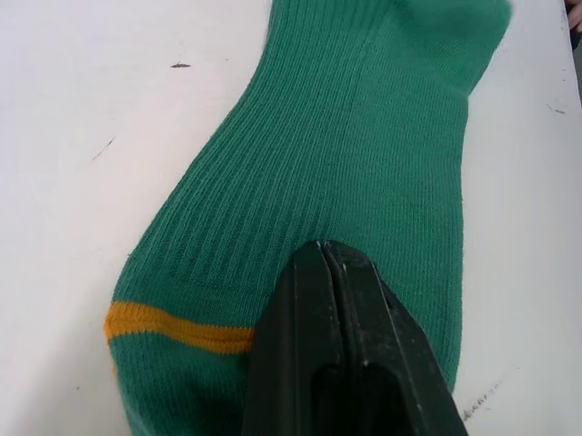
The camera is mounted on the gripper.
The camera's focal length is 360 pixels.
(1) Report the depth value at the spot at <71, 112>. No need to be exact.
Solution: 5 inches.
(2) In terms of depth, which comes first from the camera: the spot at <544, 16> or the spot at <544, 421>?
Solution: The spot at <544, 421>.
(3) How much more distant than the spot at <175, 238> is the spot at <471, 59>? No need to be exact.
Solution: 2 inches.
